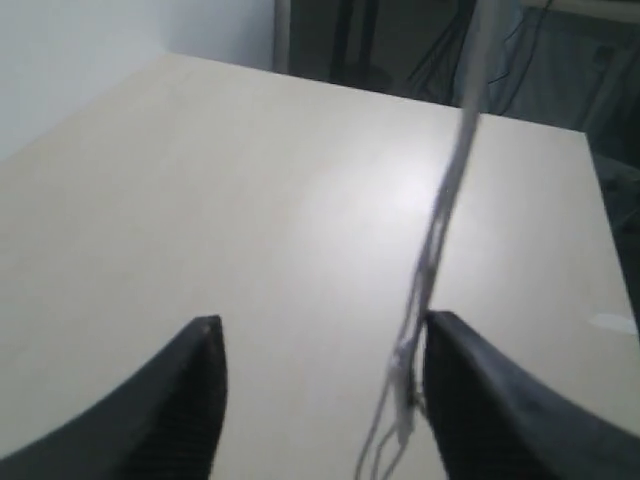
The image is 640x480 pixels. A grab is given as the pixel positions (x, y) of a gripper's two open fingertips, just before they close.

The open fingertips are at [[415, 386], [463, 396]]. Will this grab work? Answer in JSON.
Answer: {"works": false, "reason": "misses"}

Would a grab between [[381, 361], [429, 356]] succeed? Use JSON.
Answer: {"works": true}

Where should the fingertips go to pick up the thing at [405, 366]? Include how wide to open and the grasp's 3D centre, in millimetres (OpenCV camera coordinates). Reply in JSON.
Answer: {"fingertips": [[382, 352], [427, 361]], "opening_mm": 37, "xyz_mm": [72, 116, 411]}

